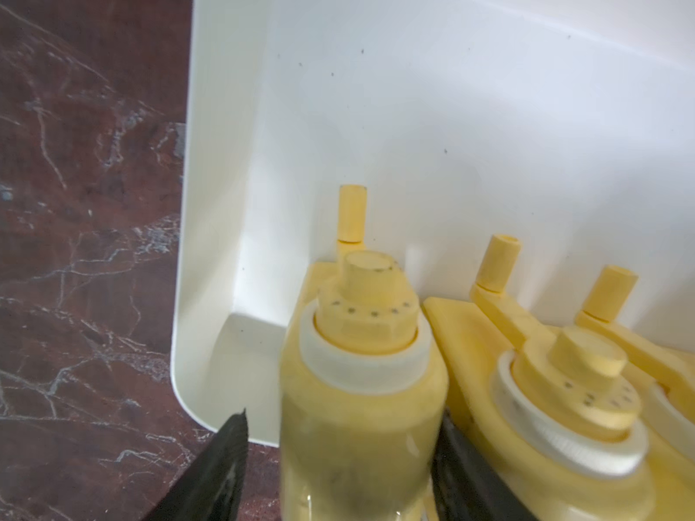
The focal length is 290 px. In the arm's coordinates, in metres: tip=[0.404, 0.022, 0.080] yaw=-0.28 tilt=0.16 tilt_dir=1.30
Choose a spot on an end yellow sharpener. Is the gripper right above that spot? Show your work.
End yellow sharpener: pixel (362, 405)
Going straight down, the gripper lands at: (336, 424)
Gap right in the image ~ 0.005 m
Gap up in the image ~ 0.029 m
Image right, in the arm's axes = (cos(yaw), sin(yaw)) = (cos(-0.28), sin(-0.28)) = (0.961, -0.276)
Image up, in the arm's axes = (-sin(yaw), cos(yaw)) = (0.276, 0.961)
Move = gap right * image right + gap up * image up = 0.005 * (0.961, -0.276) + 0.029 * (0.276, 0.961) = (0.013, 0.026) m
New position = tip + move = (0.404, 0.022) + (0.013, 0.026) = (0.417, 0.048) m
Length of the move = sqrt(0.013**2 + 0.026**2) = 0.029 m
Lined up (within 0.02 m)? 0.029 >= 0.02, so no
